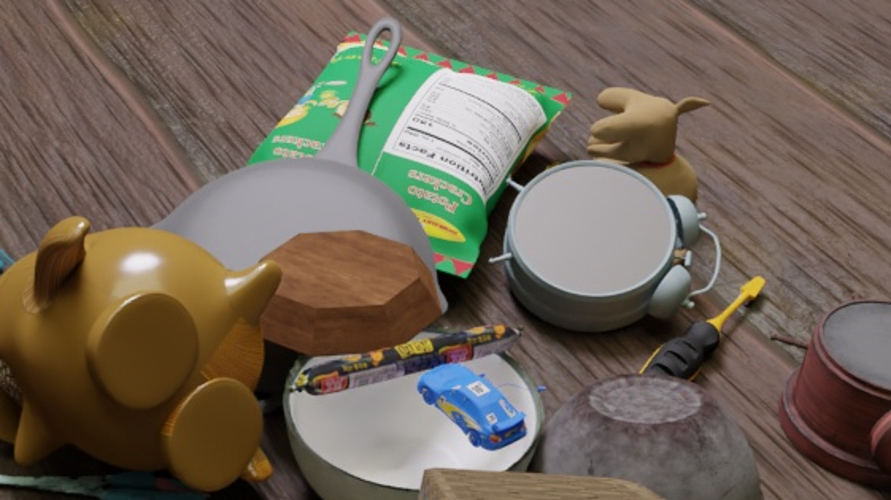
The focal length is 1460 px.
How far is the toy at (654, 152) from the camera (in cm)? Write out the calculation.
Edges: (588, 153), (693, 168)
Actual size: about 8.1 cm
Size in the image = sqrt((693 - 588)^2 + (168 - 153)^2) = 106 px
Depth = focal length * actual size / size in the image = 1460 * 8.1 / 106 = 111.6 cm
